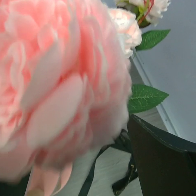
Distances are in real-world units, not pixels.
How distant is point [140, 155] from point [159, 80]? No need to be exact.

It comes to 522 mm.

point [140, 155] further than 150 mm from cam

No

Point [155, 20]: less than 100 mm from camera?

No

Tell me how far it is between point [177, 29] and point [157, 75]. No need to be exact.

The distance is about 187 mm.

Work out how much farther point [157, 75] lies from the camera than point [177, 29] does. No need to be exact.

Around 157 mm, I think.

How far is point [159, 80] from where the picture was taken? No need to be exact.

Roughly 591 mm.

